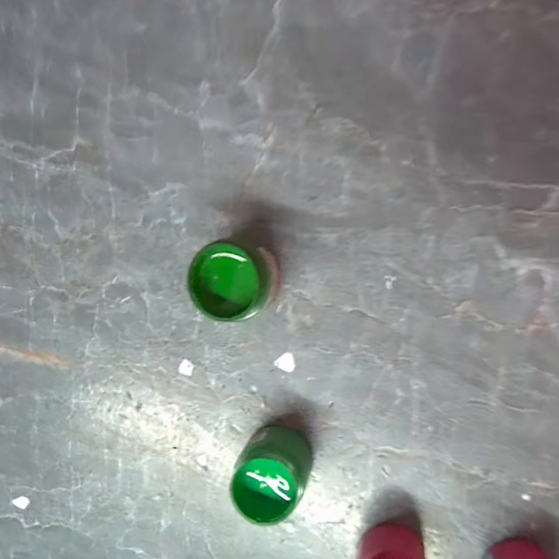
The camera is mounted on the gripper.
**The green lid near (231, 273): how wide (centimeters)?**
roughly 3.4cm

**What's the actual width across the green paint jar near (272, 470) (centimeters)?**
Somewhere near 3.0cm.

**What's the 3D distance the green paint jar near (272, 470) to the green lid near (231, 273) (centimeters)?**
Close to 7.8cm.

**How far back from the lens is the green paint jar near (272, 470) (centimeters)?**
The camera is 22.1cm from the green paint jar near (272, 470).

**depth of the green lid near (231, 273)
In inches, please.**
It's roughly 8.3in from the lens.

